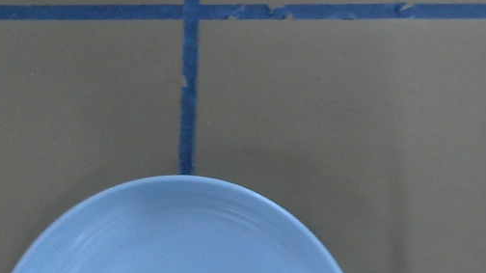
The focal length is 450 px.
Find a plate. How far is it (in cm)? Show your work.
Location: (175, 262)
Endpoints: (26, 252), (328, 252)
Size in pixels = 328 - 26 = 302 px
Real size: about 16.2 cm
Depth = focal length * real size / size in pixels = 450 * 16.2 / 302 = 24.1 cm
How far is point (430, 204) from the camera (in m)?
0.259
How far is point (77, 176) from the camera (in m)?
0.267
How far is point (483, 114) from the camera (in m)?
0.265
